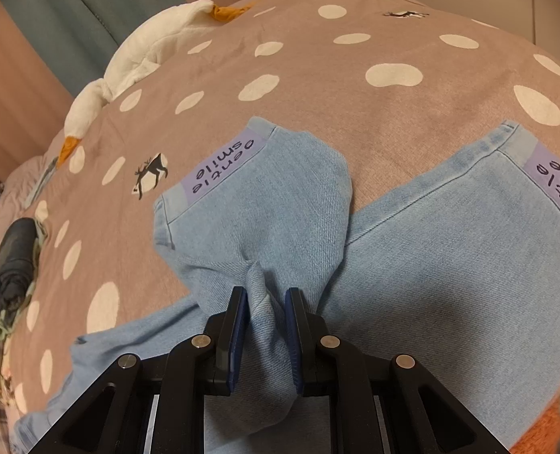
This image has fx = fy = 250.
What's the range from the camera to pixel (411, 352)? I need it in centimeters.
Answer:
Roughly 9.1 cm.
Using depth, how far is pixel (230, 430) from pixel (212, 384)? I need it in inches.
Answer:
Estimated: 2.5 in.
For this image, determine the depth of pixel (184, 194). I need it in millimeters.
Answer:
The camera is 225 mm from pixel (184, 194).
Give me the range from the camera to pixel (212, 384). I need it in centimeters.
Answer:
Around 6.2 cm.
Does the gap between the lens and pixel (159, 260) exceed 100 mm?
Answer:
yes
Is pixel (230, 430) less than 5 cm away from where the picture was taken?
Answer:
no
